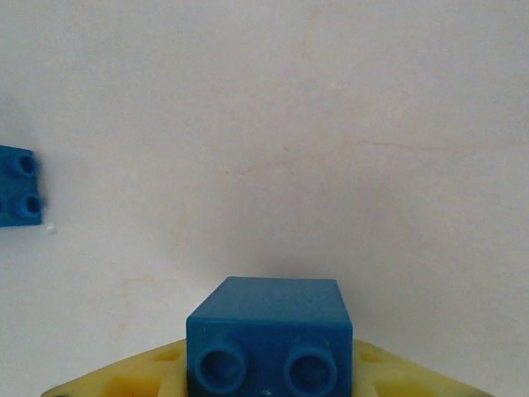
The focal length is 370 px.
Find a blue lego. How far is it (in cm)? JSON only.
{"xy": [270, 339], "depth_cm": 6.8}
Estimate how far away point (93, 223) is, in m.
0.147
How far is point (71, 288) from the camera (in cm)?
15.2
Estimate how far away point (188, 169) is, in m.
0.135
